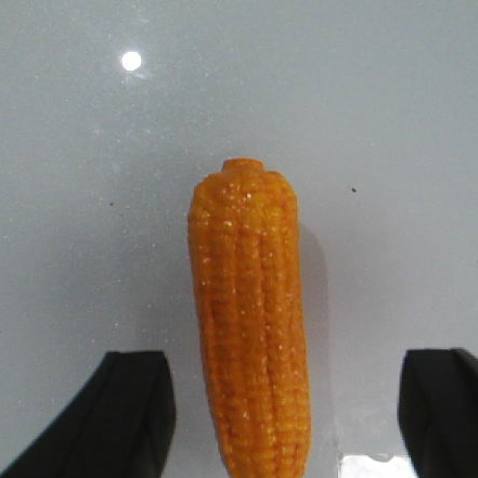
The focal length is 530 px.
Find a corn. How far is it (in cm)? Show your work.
Pixel: (244, 211)
Opposite edges: (202, 340), (303, 333)
Size in the image = √((303 − 202)² + (340 − 333)²) = 101 px
True size ≈ 3.9 cm
Depth = focal length × true size / size in the image = 530 × 3.9 / 101 = 20.5 cm
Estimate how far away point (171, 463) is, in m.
0.23
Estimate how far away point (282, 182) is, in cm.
21.3
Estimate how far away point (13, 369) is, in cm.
24.0
